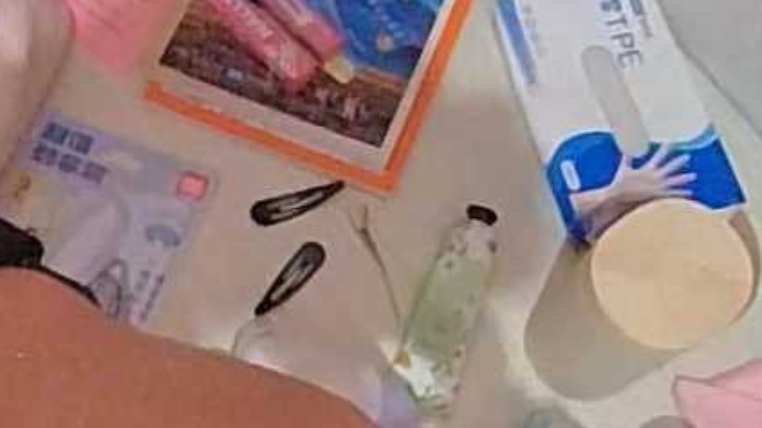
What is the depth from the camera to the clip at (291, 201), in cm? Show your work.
Edge pixels: (249, 216), (345, 189)
True size across the line of sight: about 6.8 cm
Size in pixels = sqrt((345 - 249)^2 + (216 - 189)^2) = 100 px
Focal length: about 1070 px
Distance from the camera = focal length * true size / size in pixels = 1070 * 6.8 / 100 = 72.8 cm
